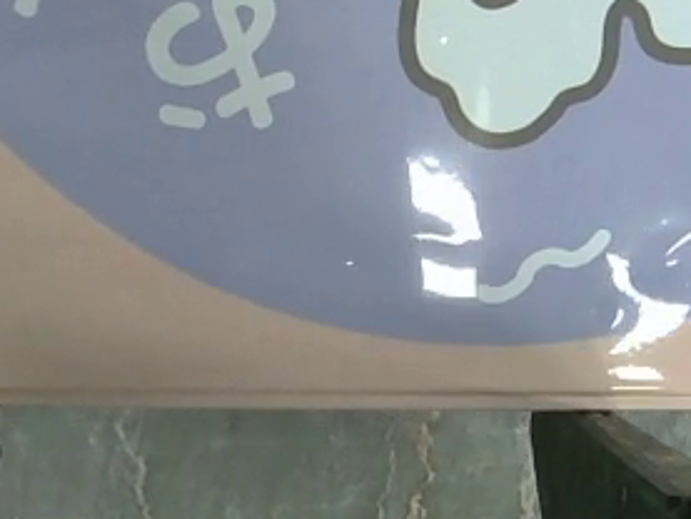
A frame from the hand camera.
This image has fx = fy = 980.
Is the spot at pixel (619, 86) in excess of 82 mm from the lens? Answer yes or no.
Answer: Yes.
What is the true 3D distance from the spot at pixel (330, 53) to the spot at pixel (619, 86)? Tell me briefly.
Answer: That's roughly 31 mm.
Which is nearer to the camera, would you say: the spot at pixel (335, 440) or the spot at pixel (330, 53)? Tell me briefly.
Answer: Closer: the spot at pixel (330, 53)
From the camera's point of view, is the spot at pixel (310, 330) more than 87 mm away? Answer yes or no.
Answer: Yes.
